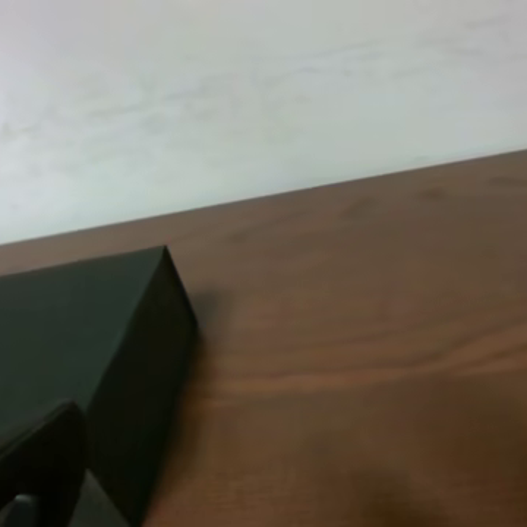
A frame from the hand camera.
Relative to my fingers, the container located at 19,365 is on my left.
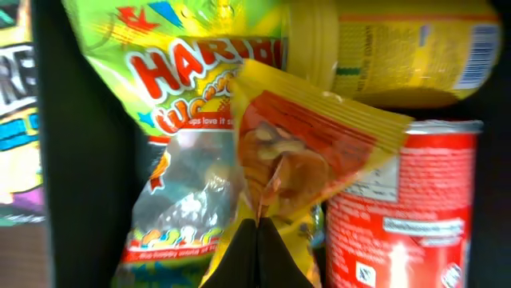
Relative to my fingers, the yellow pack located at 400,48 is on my right.
